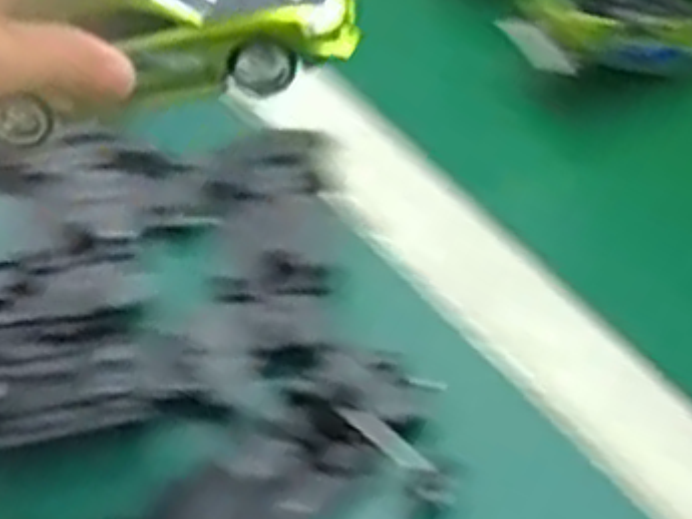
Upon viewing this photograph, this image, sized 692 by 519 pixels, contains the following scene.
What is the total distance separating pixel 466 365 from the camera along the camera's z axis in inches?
19.64

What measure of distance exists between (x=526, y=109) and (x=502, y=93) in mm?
16

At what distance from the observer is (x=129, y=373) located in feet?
1.587

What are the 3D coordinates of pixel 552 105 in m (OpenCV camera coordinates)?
(0.105, -0.079, 0.696)

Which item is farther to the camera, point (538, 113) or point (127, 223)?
point (538, 113)

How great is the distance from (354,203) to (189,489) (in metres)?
0.159

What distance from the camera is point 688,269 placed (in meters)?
0.654

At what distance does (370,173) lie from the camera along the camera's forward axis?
0.581 m

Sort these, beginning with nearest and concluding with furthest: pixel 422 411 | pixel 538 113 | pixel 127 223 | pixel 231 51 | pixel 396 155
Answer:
pixel 231 51 < pixel 422 411 < pixel 127 223 < pixel 396 155 < pixel 538 113

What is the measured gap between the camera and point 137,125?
575 millimetres

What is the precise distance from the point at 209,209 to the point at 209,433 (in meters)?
0.107

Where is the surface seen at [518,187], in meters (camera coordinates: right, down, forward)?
(0.089, -0.037, 0.703)

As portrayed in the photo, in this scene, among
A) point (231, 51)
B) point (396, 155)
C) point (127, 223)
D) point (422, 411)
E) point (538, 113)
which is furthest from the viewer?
point (538, 113)

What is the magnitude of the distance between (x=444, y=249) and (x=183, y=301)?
117mm

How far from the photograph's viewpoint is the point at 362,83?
73.8 cm

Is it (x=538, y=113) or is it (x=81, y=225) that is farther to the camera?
(x=538, y=113)

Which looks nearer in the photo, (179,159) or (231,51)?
(231,51)

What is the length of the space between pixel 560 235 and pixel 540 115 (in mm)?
62

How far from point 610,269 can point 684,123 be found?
8.0cm

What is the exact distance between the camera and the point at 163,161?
1.857ft

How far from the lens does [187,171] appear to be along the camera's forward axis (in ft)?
1.841

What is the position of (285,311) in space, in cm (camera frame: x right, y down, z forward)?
(-2.2, 1.9, 51.1)

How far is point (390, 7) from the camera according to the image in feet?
2.369
